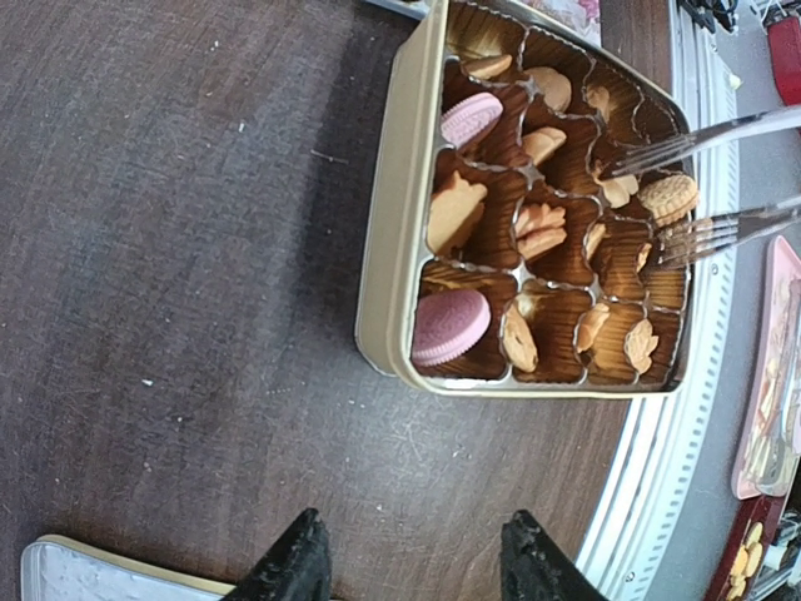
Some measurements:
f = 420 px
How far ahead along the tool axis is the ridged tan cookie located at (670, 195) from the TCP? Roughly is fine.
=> Roughly 15 cm
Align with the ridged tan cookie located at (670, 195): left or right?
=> Right
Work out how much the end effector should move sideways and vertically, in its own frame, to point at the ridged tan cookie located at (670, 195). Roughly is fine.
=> 14 cm right and 6 cm up
